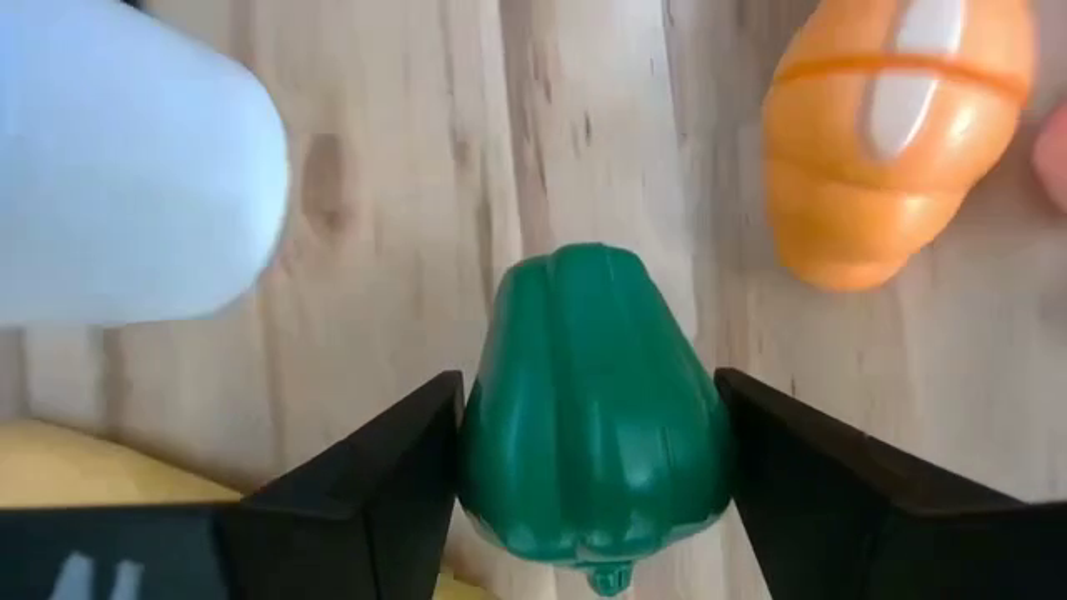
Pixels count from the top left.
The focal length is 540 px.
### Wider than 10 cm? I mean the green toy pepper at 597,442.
No

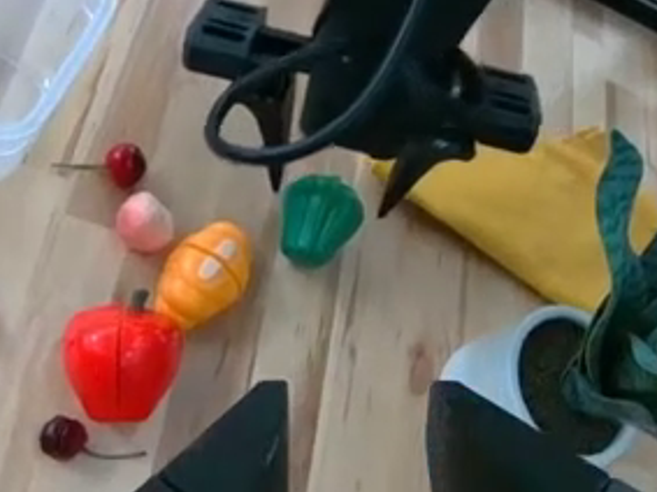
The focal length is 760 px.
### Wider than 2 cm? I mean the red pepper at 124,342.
Yes

